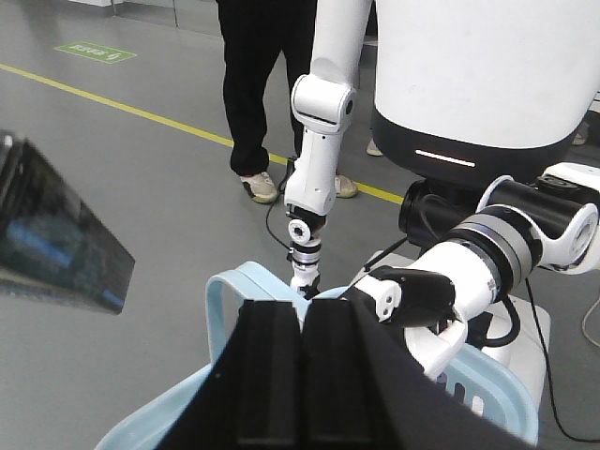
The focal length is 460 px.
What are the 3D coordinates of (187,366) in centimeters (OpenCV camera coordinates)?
(-30.4, 43.2, 127.3)

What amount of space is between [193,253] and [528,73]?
135.6 cm

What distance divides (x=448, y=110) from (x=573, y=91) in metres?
0.133

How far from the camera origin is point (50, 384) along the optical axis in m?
1.225

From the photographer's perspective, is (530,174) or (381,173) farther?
(381,173)

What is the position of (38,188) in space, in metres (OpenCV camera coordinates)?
(-0.107, -0.008, 0.192)

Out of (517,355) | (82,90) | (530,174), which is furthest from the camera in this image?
(82,90)

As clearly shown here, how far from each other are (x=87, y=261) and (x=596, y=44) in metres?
0.535

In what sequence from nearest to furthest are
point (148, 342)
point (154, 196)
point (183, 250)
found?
point (148, 342)
point (183, 250)
point (154, 196)

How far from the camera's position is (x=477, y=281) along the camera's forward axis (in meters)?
0.317

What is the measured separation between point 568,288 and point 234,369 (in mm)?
1701

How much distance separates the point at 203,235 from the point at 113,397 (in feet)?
2.254

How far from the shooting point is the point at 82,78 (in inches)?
128.07

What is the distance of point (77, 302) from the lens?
229 mm

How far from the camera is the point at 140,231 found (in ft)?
5.861

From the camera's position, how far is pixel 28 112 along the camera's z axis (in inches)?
107.52

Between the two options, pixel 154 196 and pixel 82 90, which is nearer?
pixel 154 196

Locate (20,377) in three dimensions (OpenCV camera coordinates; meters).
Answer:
(-0.744, 0.451, 1.244)

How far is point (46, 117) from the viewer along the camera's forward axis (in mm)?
2681

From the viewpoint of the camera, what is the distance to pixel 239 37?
4.983 ft

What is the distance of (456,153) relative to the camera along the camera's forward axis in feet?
1.908

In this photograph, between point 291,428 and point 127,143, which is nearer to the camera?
point 291,428

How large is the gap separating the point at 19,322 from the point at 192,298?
0.511m
